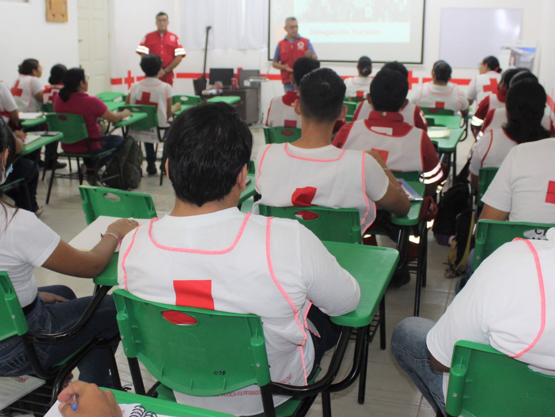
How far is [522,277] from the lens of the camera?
117cm

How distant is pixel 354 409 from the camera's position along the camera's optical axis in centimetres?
230

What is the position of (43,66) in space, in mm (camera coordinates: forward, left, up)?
(7945, 3253, 1969)

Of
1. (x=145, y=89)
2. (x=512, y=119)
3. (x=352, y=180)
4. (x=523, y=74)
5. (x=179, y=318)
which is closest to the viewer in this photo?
(x=179, y=318)

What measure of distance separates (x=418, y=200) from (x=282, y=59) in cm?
613

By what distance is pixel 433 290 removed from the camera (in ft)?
11.0

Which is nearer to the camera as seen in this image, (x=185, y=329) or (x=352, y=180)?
(x=185, y=329)

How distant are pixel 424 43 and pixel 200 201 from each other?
902 centimetres

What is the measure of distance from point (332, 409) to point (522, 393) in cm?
119

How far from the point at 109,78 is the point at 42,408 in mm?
8245

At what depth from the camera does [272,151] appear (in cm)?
235

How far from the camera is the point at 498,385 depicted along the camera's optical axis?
48.2 inches

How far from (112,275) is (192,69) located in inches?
377

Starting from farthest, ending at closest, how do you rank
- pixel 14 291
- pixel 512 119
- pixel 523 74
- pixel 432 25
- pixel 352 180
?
pixel 432 25 → pixel 523 74 → pixel 512 119 → pixel 352 180 → pixel 14 291

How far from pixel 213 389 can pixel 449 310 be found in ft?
1.90

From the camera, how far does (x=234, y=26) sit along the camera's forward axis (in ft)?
34.0

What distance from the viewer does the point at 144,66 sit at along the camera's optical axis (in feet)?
19.0

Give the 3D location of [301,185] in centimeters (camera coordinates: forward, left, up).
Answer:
(230, -9, 9)

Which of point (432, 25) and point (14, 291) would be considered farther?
point (432, 25)

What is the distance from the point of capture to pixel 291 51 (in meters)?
8.27

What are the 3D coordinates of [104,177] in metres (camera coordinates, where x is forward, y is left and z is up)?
(5.20, 1.57, 0.28)

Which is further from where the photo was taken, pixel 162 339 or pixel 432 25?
pixel 432 25

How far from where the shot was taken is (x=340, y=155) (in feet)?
7.49
